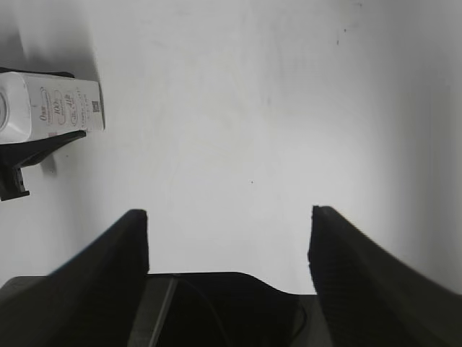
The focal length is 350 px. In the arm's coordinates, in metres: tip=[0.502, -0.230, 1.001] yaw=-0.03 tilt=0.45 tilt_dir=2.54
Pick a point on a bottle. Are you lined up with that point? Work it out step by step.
Bottle: at (42, 106)
Going straight down, the gripper lands at: (313, 146)
Error right in the image ≈ -0.214 m
Error up in the image ≈ 0.036 m
Image right, in the arm's axes = (cos(yaw), sin(yaw)) = (cos(-0.03), sin(-0.03)) = (1.000, -0.030)
Image up, in the arm's axes = (-sin(yaw), cos(yaw)) = (0.030, 1.000)
Move = error right × image right + error up × image up = -0.214 × (1.000, -0.030) + 0.036 × (0.030, 1.000) = (-0.213, 0.042) m
Goal = tip + move = (0.502, -0.230) + (-0.213, 0.042) = (0.289, -0.188) m
Distance to move = √((-0.213)² + 0.042²) = 0.217 m
Lined up (within 0.02 m)? 0.217 ≥ 0.02, so no
